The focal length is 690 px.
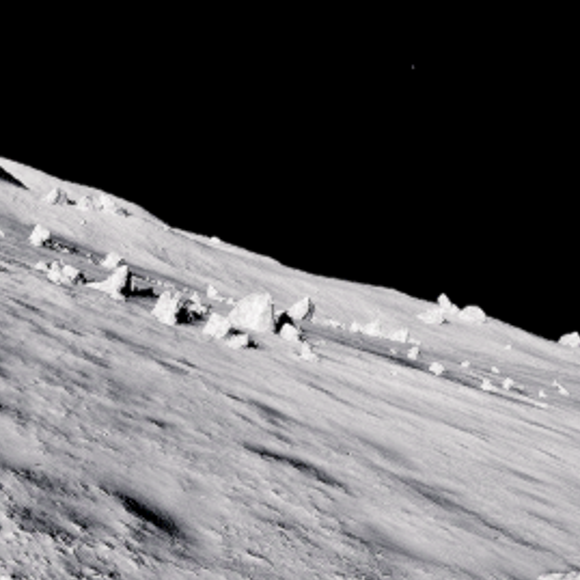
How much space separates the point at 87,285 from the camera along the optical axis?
2083 cm

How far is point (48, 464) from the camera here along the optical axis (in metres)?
6.16

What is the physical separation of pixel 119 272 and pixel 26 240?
2243 centimetres

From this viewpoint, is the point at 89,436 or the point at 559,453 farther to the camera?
the point at 559,453

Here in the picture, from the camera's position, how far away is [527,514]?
400 inches

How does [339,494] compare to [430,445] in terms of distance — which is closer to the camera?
[339,494]

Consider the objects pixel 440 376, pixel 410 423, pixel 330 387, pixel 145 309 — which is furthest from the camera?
pixel 440 376

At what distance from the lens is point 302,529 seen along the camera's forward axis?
6.81 metres

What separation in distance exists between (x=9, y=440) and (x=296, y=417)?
19.0ft

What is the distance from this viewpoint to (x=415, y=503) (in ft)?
29.2

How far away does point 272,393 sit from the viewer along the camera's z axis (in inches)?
499

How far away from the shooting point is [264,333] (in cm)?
2077

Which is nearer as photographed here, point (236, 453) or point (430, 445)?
point (236, 453)

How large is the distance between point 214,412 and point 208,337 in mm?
7048

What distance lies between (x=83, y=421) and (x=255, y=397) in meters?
4.55

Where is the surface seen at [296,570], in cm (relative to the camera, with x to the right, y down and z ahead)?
(0, 231, 588)

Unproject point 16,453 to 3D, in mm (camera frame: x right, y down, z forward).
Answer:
(-2556, 1524, 6135)

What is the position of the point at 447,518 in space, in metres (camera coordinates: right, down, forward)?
(1.77, 2.70, 8.72)

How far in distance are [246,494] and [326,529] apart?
85cm

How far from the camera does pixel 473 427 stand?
50.0 feet

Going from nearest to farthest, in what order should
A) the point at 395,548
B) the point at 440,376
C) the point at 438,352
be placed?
1. the point at 395,548
2. the point at 440,376
3. the point at 438,352

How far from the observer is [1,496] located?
5.19 meters

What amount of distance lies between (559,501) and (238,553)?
7334 millimetres
